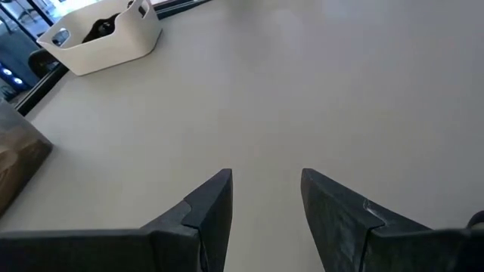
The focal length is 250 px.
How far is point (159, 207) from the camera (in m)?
0.232
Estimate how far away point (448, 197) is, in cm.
16.8
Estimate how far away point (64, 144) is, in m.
0.346
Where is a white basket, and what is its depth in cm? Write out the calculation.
Location: (88, 57)
Opposite edges: (49, 51), (156, 17)
Apparent size = √((156 - 49)² + (51 - 17)²) = 112 px
True size ≈ 20.3 cm
Depth = focal length · true size / apparent size = 250 · 20.3 / 112 = 45.3 cm
